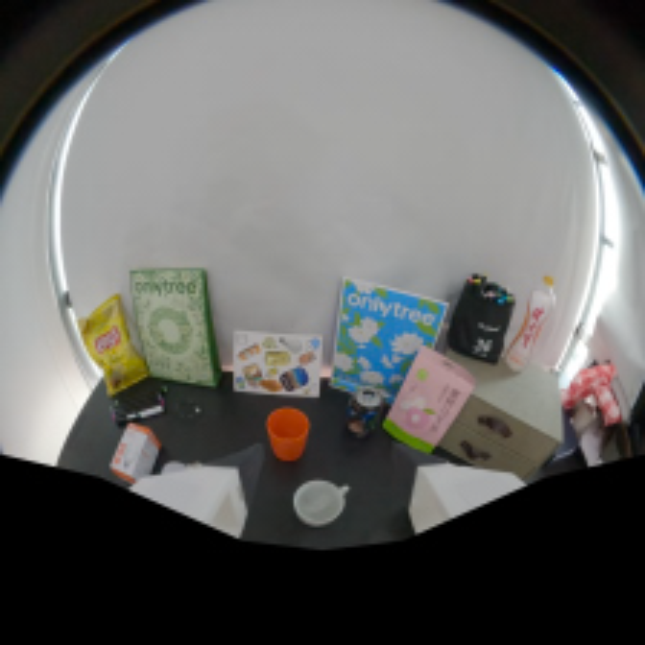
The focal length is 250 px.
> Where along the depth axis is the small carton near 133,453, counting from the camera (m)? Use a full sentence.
The depth of the small carton near 133,453 is 0.31 m.
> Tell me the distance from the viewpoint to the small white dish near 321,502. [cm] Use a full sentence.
Measured from the camera, the small white dish near 321,502 is 35 cm away.
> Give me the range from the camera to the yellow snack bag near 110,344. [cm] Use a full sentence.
In this image, the depth of the yellow snack bag near 110,344 is roughly 45 cm.
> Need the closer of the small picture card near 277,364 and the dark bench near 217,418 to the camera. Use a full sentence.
For the small picture card near 277,364 versus the dark bench near 217,418, closer to the camera is the dark bench.
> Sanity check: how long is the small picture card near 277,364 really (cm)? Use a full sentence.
A ruler laid along the small picture card near 277,364 would read about 21 cm.
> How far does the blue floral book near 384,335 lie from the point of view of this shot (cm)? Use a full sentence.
Measured from the camera, the blue floral book near 384,335 is 50 cm away.
